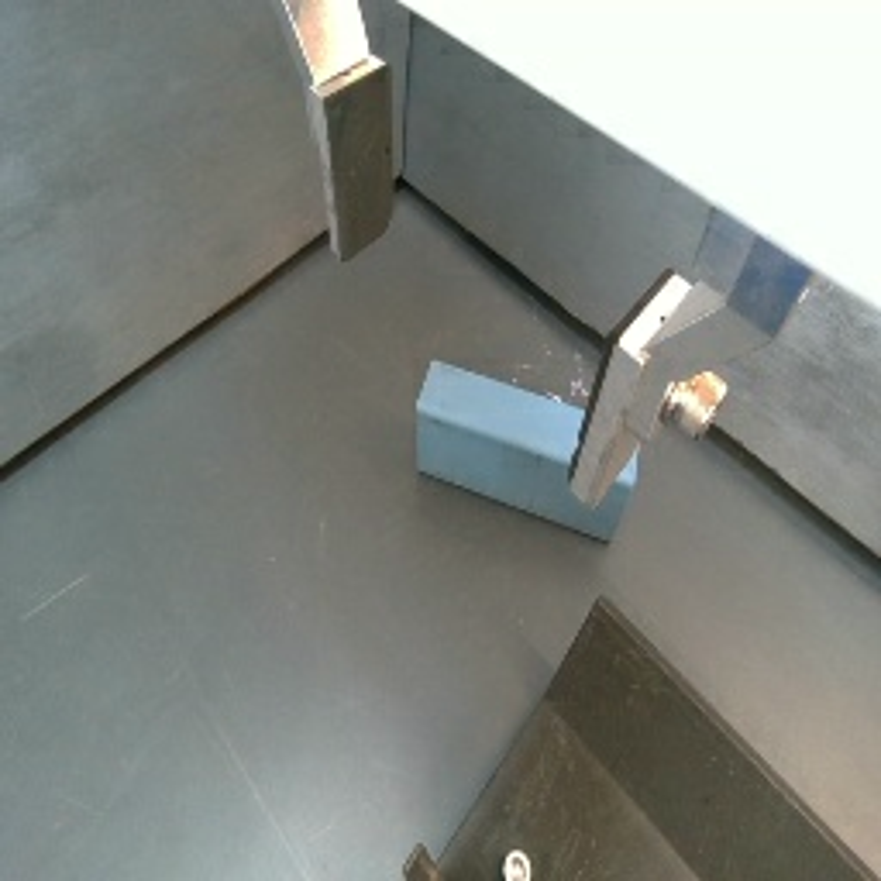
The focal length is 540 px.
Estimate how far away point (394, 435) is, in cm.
29.2
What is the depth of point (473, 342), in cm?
32.4
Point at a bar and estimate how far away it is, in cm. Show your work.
Location: (521, 442)
Edges: (417, 408), (632, 490)
Size in the image = √((632 − 417)² + (490 − 408)²) = 230 px
True size ≈ 9.9 cm
Distance = focal length × true size ÷ size in the image = 540 × 9.9 ÷ 230 = 23.2 cm
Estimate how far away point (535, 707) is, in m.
0.226
